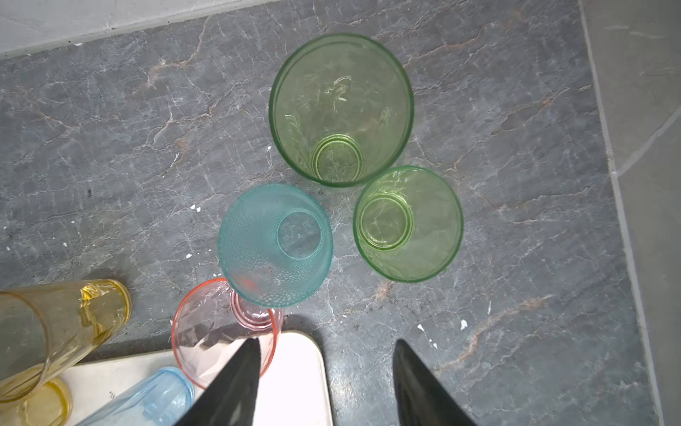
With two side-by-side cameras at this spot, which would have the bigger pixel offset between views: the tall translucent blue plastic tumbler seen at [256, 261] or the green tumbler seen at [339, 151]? the tall translucent blue plastic tumbler
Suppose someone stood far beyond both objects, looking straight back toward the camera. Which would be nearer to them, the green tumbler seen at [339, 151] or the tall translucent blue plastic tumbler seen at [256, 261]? the green tumbler
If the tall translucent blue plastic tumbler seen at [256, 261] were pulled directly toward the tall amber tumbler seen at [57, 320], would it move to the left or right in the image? left
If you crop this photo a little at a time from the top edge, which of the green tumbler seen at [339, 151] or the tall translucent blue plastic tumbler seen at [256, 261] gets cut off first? the green tumbler
